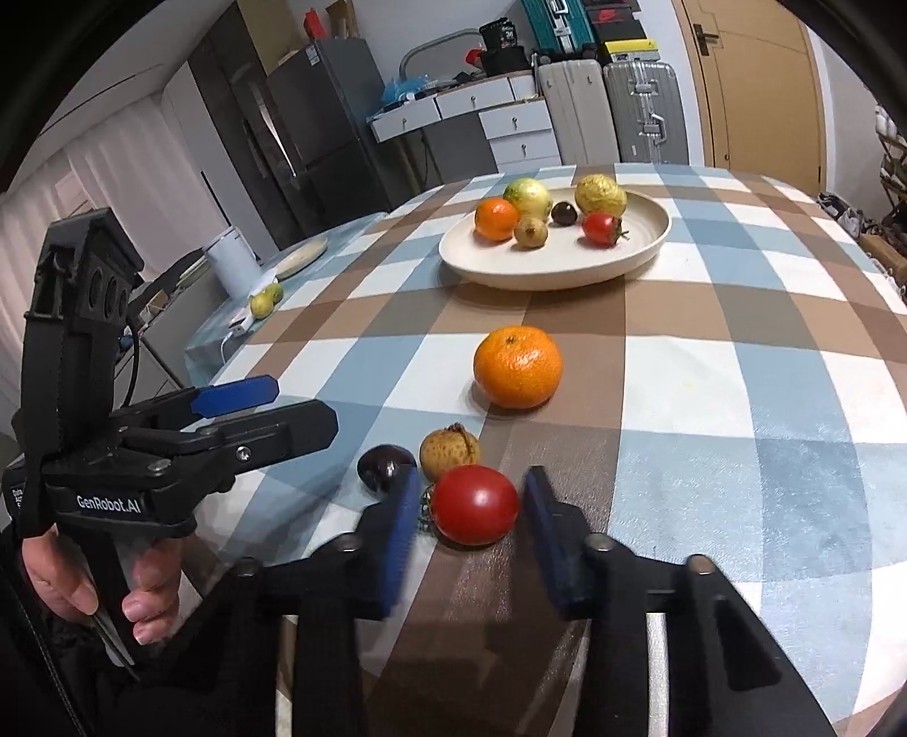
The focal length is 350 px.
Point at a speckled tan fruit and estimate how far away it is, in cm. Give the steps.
Pixel: (448, 449)
Edges: (420, 462), (477, 438)
Apparent size = sqrt((477 - 420)**2 + (462 - 438)**2) = 62 px
True size ~ 2.6 cm
Depth = focal length * true size / apparent size = 350 * 2.6 / 62 = 14.7 cm
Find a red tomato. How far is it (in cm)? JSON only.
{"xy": [474, 500], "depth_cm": 11.6}
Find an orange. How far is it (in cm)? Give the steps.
Pixel: (517, 364)
Edges: (473, 367), (562, 367)
Apparent size = 562 - 473 = 89 px
True size ~ 4.1 cm
Depth = focal length * true size / apparent size = 350 * 4.1 / 89 = 16.1 cm
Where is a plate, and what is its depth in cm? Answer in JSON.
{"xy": [571, 272], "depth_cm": 19.6}
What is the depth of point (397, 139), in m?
1.677
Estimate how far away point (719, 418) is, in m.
0.129
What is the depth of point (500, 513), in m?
0.118
